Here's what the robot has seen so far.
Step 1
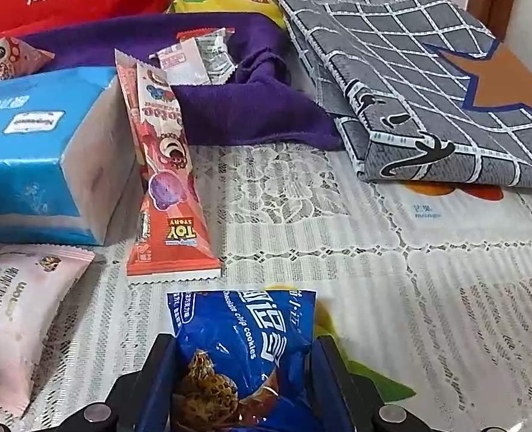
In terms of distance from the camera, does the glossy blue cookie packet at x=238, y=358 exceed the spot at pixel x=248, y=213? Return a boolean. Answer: false
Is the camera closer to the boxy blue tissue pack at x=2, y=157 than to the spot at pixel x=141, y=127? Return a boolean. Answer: true
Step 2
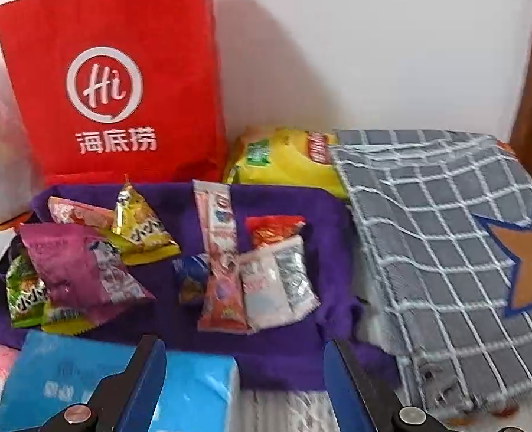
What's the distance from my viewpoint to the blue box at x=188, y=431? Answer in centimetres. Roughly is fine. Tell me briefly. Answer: About 17 centimeters.
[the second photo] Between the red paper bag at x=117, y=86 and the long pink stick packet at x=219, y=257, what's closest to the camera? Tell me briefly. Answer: Going with the long pink stick packet.
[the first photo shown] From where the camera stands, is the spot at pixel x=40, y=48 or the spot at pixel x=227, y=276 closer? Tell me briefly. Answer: The spot at pixel x=227, y=276 is closest.
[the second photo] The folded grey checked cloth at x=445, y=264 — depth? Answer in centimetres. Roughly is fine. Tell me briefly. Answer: Estimated at 31 centimeters.
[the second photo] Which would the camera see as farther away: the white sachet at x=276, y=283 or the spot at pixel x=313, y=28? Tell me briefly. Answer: I think the spot at pixel x=313, y=28.
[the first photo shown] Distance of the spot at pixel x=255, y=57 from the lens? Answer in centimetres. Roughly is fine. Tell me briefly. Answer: Estimated at 23 centimeters.
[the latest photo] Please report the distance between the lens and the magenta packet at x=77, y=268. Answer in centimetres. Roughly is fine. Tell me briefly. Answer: The magenta packet at x=77, y=268 sits about 25 centimeters away.
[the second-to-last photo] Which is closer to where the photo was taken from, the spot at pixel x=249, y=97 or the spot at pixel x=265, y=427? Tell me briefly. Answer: The spot at pixel x=265, y=427 is closer to the camera.
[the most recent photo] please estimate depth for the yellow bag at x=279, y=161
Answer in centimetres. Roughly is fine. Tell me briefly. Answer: Roughly 41 centimeters.
